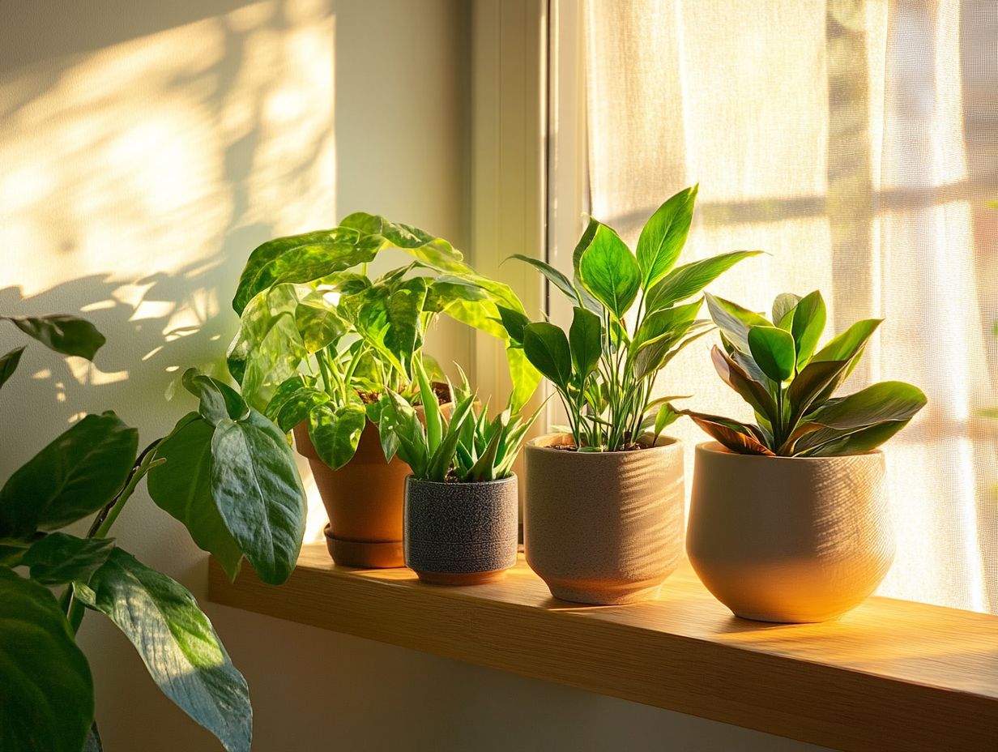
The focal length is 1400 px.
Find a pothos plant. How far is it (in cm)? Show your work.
Location: (354, 326)
Edge pixels: (228, 362), (504, 284)
Size in the image = sqrt((504 - 228)^2 + (362 - 284)^2) = 287 px
Real size ≈ 24.3 cm
Depth = focal length * real size / size in the image = 1400 * 24.3 / 287 = 118.5 cm
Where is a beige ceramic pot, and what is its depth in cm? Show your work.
Location: (788, 531)
Edge pixels: (691, 521), (893, 544)
Size in the image = sqrt((893 - 691)^2 + (544 - 521)^2) = 203 px
Real size ≈ 15.5 cm
Depth = focal length * real size / size in the image = 1400 * 15.5 / 203 = 106.9 cm
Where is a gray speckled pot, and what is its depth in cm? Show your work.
Location: (460, 531)
Edge pixels: (404, 534), (516, 525)
Size in the image = sqrt((516 - 404)^2 + (534 - 525)^2) = 112 px
Real size ≈ 9.5 cm
Depth = focal length * real size / size in the image = 1400 * 9.5 / 112 = 118.8 cm
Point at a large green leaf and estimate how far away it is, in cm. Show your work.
Location: (259, 493)
Edge pixels: (240, 420), (282, 580)
Size in the image = sqrt((282 - 240)^2 + (580 - 420)^2) = 165 px
Real size ≈ 11.6 cm
Depth = focal length * real size / size in the image = 1400 * 11.6 / 165 = 98.4 cm
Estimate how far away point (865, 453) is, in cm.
109.5
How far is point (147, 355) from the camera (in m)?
1.210
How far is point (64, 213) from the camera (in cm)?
113.7
